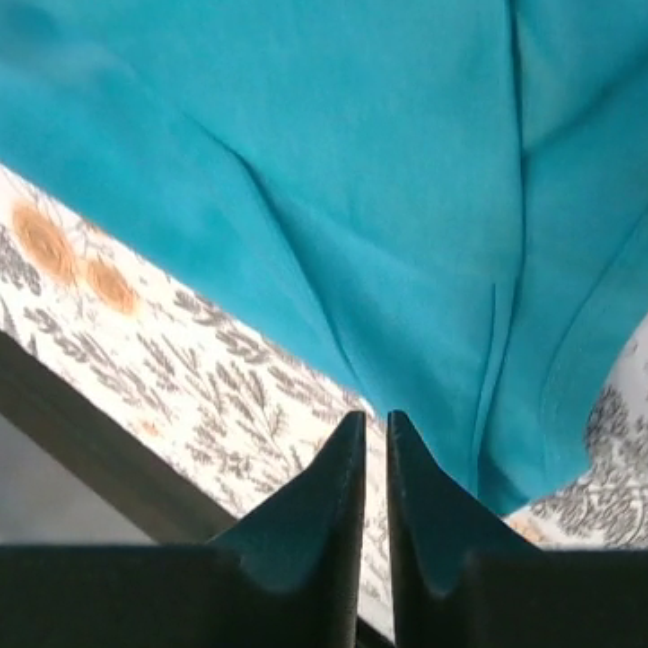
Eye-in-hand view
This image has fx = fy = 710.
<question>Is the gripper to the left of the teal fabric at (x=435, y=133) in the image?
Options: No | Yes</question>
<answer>Yes</answer>
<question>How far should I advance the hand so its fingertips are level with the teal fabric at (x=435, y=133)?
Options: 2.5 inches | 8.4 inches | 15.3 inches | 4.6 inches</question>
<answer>2.5 inches</answer>
